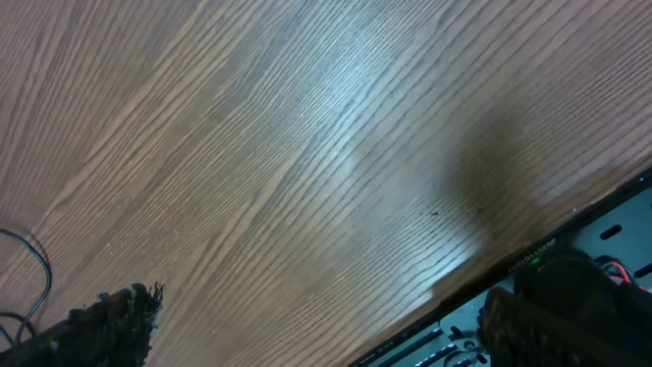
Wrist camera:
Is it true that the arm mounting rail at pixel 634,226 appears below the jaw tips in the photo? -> no
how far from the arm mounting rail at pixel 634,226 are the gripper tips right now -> about 28.7 cm
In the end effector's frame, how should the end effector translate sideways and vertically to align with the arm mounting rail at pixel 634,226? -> 23.8 cm right; 6.5 cm down
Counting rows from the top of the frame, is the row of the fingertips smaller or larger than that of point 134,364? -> smaller
